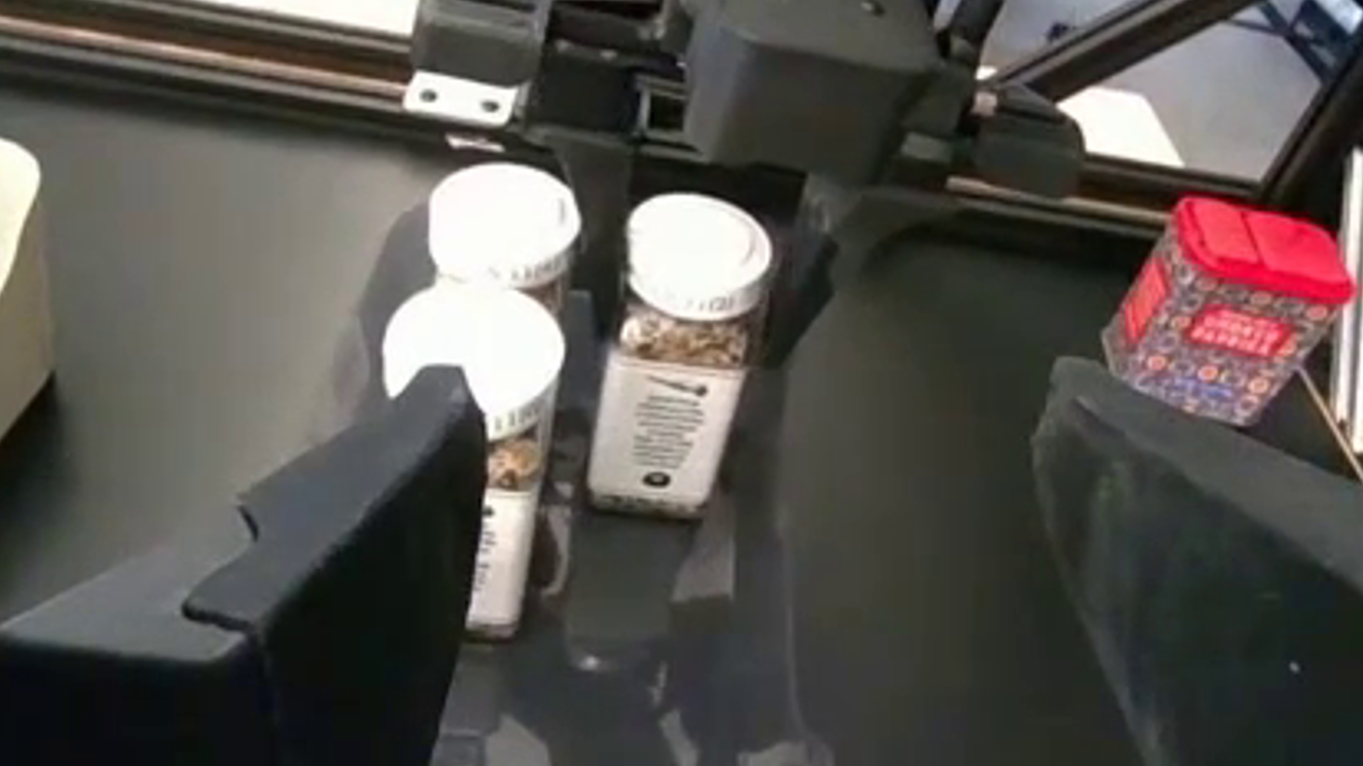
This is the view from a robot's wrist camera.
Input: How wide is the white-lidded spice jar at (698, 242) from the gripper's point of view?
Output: Around 0.041 m
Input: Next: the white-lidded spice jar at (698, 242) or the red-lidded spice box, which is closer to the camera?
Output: The white-lidded spice jar
